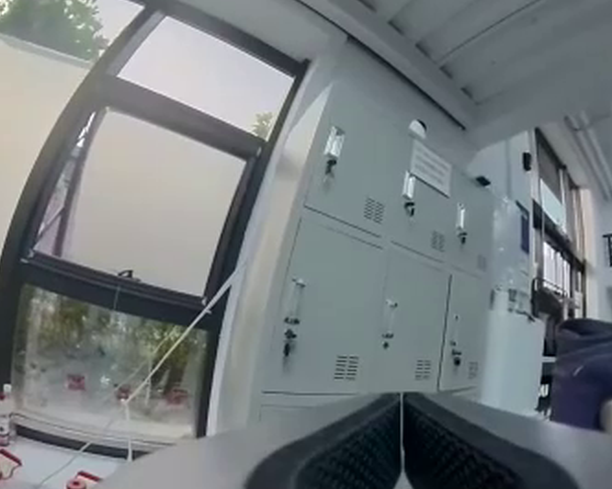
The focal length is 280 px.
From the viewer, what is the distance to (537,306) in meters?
1.872

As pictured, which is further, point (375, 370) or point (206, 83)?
point (206, 83)

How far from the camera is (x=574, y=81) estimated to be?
3.368ft

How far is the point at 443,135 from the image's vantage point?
66.92 inches

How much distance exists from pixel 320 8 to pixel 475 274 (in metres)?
1.641

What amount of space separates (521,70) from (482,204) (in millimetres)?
1225

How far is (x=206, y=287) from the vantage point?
1.408 meters

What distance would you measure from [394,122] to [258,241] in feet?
2.044

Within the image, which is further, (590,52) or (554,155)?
(554,155)

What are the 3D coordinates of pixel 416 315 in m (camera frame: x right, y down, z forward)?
(0.338, 0.227, 0.806)

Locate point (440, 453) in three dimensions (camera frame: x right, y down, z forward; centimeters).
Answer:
(3.9, 7.0, 7.0)

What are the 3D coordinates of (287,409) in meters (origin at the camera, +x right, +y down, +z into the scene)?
(-0.061, 0.384, 0.614)

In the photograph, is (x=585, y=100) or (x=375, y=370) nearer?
(x=375, y=370)

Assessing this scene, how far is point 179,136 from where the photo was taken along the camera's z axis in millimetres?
1407

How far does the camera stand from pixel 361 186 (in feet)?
2.604

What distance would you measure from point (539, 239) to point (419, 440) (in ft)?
12.629

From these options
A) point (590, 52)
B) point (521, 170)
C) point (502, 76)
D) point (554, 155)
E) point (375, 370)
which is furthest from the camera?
point (554, 155)

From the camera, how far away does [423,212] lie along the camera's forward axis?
34.86 inches

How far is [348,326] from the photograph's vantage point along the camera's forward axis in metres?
0.710

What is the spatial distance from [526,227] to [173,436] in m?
3.128

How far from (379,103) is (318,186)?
1076mm

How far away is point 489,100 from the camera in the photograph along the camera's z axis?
1.633m

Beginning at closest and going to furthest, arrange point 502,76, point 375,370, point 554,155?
1. point 375,370
2. point 502,76
3. point 554,155
